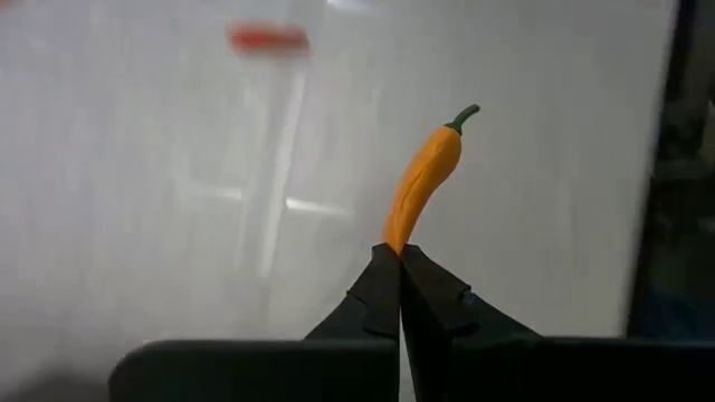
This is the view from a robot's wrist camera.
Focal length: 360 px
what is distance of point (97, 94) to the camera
273 millimeters.
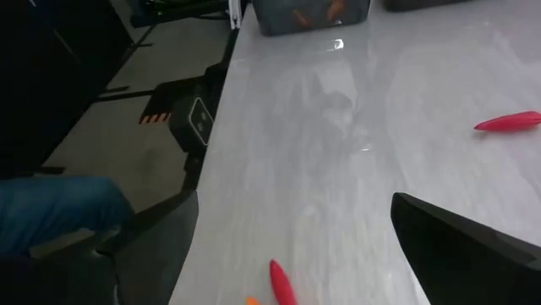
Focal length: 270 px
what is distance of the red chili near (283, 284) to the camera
190 millimeters.
